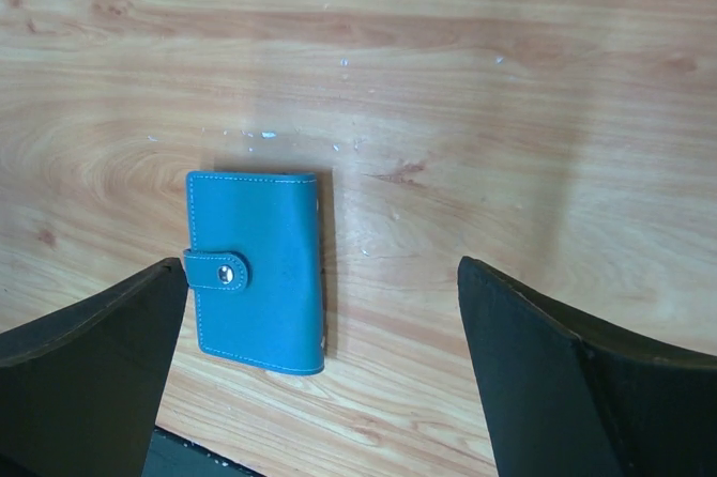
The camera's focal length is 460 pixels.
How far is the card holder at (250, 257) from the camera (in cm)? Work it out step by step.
Physical size ≈ 10.3 cm
Edges: (250, 173), (255, 364)
Apparent size = sqrt((255 - 250)^2 + (364 - 173)^2) = 191 px
Distance = focal length * physical size / apparent size = 460 * 10.3 / 191 = 24.8 cm
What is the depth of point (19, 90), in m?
0.309
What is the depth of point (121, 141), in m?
0.281
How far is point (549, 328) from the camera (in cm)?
8.9
